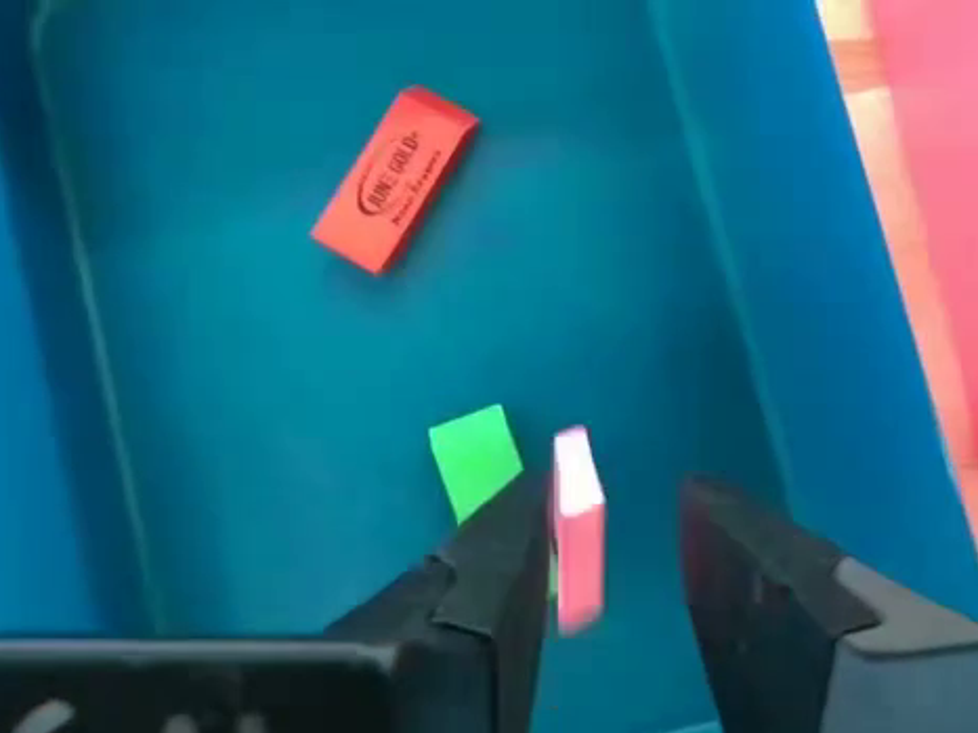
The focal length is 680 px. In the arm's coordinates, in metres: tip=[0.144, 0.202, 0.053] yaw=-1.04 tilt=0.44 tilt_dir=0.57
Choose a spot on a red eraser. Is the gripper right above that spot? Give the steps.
Red eraser: at (393, 177)
Where the gripper would land: (608, 481)
Error right in the image ≈ -0.054 m
Error up in the image ≈ 0.077 m
Image right, in the arm's axes = (cos(yaw), sin(yaw)) = (cos(-1.04), sin(-1.04)) = (0.506, -0.862)
Image up, in the arm's axes = (-sin(yaw), cos(yaw)) = (0.862, 0.506)
Move = error right * image right + error up * image up = -0.054 * (0.506, -0.862) + 0.077 * (0.862, 0.506) = (0.039, 0.086) m
Goal = tip + move = (0.144, 0.202) + (0.039, 0.086) = (0.183, 0.288) m
Distance to move = sqrt(0.039^2 + 0.086^2) = 0.094 m
Lined up (within 0.02 m)? 0.094 >= 0.02, so no
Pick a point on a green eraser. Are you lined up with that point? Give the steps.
Green eraser: at (475, 461)
Where the gripper would land: (608, 481)
Error right in the image ≈ -0.033 m
Error up in the image ≈ 0.004 m
Image right, in the arm's axes = (cos(yaw), sin(yaw)) = (cos(-1.04), sin(-1.04)) = (0.506, -0.862)
Image up, in the arm's axes = (-sin(yaw), cos(yaw)) = (0.862, 0.506)
Move = error right * image right + error up * image up = -0.033 * (0.506, -0.862) + 0.004 * (0.862, 0.506) = (-0.013, 0.030) m
Goal = tip + move = (0.144, 0.202) + (-0.013, 0.030) = (0.131, 0.232) m
Distance to move = sqrt((-0.013)^2 + 0.030^2) = 0.033 m
Lined up (within 0.02 m)? 0.033 >= 0.02, so no
